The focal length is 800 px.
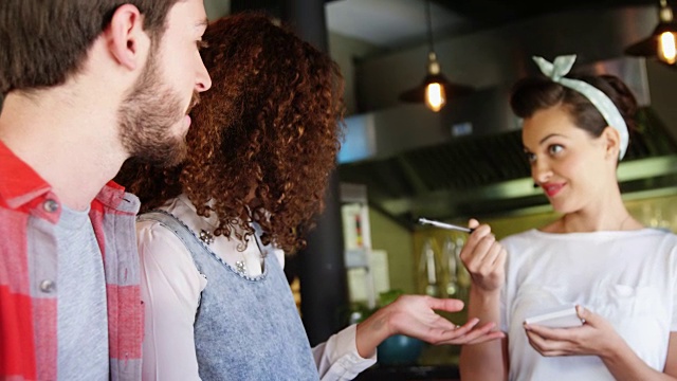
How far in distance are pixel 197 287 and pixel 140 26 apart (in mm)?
431

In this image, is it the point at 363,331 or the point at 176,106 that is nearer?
the point at 176,106

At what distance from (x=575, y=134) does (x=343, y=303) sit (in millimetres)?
1961

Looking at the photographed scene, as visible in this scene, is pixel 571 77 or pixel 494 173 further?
pixel 494 173

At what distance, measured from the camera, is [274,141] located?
1.54m

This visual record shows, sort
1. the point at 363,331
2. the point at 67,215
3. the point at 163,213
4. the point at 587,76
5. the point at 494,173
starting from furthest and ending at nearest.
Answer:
the point at 494,173 > the point at 587,76 > the point at 363,331 > the point at 163,213 > the point at 67,215

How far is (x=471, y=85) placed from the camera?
501 centimetres

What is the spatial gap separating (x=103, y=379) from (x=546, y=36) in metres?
4.18

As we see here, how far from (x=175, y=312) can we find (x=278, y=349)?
0.92 ft

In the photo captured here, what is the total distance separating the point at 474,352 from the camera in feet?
6.81

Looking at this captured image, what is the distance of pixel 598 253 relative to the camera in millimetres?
2072

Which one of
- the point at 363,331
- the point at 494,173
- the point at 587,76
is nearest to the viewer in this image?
the point at 363,331

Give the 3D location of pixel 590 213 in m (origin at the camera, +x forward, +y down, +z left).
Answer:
(2.13, 0.06, -0.67)

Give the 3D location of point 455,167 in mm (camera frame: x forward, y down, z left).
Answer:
(5406, -154, -790)

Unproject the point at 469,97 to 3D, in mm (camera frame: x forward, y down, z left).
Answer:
(4871, -563, -795)

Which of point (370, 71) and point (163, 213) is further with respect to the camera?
point (370, 71)

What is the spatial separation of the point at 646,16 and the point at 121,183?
3.62 meters

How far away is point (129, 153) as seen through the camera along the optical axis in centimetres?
113

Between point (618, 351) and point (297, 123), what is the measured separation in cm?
87

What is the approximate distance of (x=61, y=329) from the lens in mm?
1045

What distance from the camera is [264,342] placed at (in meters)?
1.43

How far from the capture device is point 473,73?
503cm

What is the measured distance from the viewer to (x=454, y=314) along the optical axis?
5.37 metres
